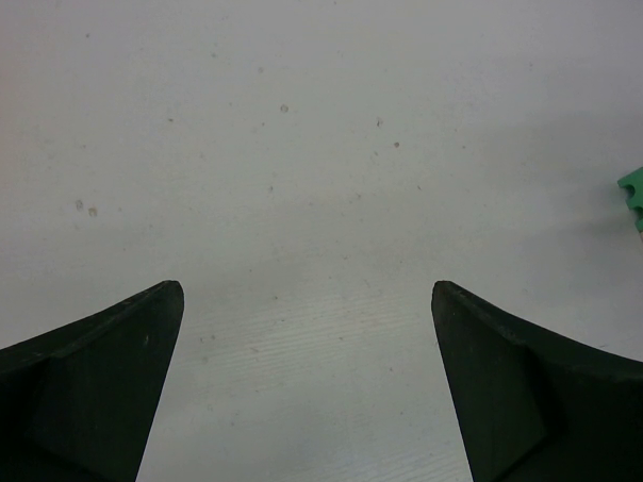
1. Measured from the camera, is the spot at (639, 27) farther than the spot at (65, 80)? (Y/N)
Y
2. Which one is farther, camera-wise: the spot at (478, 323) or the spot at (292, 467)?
the spot at (292, 467)
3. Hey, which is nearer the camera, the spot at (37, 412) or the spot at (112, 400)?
the spot at (37, 412)
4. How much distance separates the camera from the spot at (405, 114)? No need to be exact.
404 millimeters
